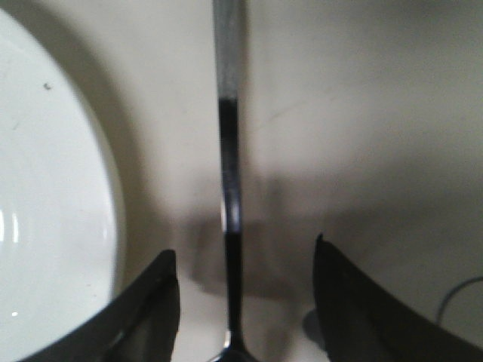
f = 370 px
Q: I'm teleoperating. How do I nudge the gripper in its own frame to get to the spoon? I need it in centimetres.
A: It's 0.6 cm left, 0.6 cm up and 1.7 cm forward.
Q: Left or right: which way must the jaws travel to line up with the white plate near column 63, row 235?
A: Left!
